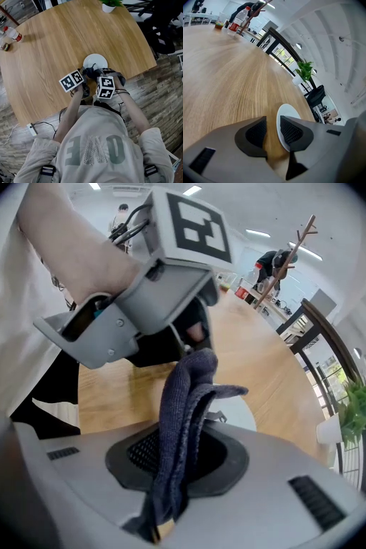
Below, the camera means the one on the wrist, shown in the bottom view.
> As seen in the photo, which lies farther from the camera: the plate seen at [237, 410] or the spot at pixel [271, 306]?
The spot at pixel [271, 306]
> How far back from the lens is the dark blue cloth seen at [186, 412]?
Roughly 0.06 metres
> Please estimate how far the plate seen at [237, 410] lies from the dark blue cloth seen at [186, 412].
Roughly 0.13 metres
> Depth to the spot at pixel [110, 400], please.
Roughly 0.12 metres
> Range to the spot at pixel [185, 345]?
Roughly 0.11 metres
